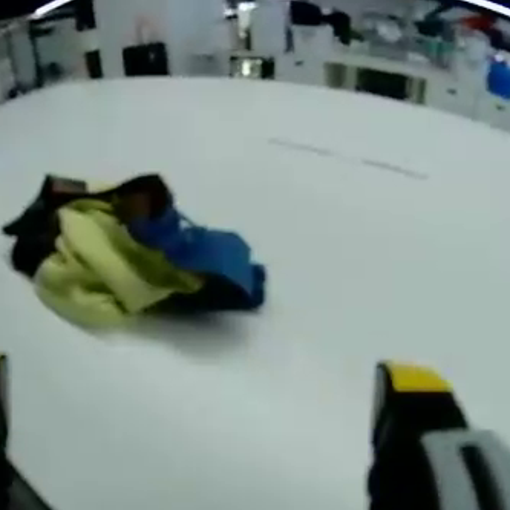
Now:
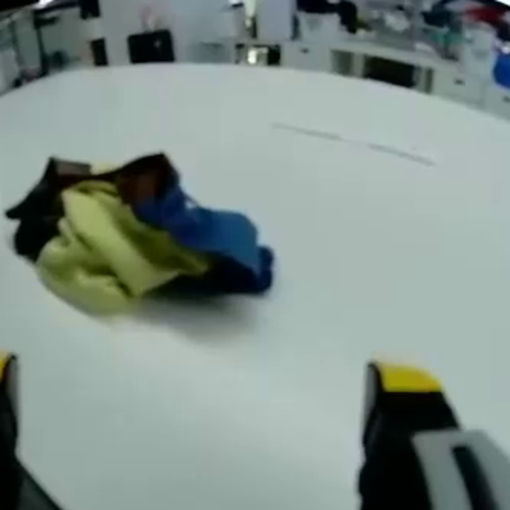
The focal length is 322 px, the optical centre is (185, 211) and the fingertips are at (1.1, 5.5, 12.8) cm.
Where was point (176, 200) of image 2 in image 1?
[171, 220]
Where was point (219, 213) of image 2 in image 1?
[213, 232]
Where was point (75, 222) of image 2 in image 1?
[72, 240]
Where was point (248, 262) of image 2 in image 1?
[241, 280]
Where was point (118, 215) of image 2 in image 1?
[114, 233]
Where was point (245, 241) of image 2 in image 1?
[238, 259]
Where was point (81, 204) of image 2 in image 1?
[78, 222]
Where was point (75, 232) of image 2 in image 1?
[72, 249]
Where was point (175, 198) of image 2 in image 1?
[170, 218]
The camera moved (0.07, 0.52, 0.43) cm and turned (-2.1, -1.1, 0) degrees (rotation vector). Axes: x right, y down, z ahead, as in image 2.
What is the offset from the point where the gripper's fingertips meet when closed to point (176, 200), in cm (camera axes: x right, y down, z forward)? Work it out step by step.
Same point in image 1: (171, 220)
Lens distortion: small
With the camera's turn undone = (171, 220) rotated by (2.1, 1.1, 0) degrees = (177, 208)
Disparity in y = 208 - 200 = 8 px, too small to triangulate
Estimated depth ≈ 22.0 cm
Right of the camera = (x - centre x) * depth / focal length = (176 - 185) * 22.0 / 322 = -0.6 cm
Down from the camera = (y - centre y) * depth / focal length = (200 - 211) * 22.0 / 322 = -0.8 cm
Offset = (right, down, depth) - fingertips = (-0.6, -0.8, 22.0) - (1.1, 5.5, 12.8) = (-1.7, -6.3, 9.2) cm
Between the fingers? no
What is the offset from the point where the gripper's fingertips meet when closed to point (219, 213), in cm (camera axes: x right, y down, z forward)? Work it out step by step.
Same point in image 1: (213, 232)
Lens distortion: small
With the camera's turn undone = (213, 232) rotated by (2.1, 1.1, 0) degrees = (219, 220)
Disparity in y = 220 - 213 = 7 px, too small to triangulate
Estimated depth ≈ 23.6 cm
Right of the camera = (x - centre x) * depth / focal length = (219 - 185) * 23.6 / 322 = 2.5 cm
Down from the camera = (y - centre y) * depth / focal length = (213 - 211) * 23.6 / 322 = 0.1 cm
Offset = (right, down, depth) - fingertips = (2.5, 0.1, 23.6) - (1.1, 5.5, 12.8) = (1.4, -5.4, 10.8) cm
Between the fingers? no
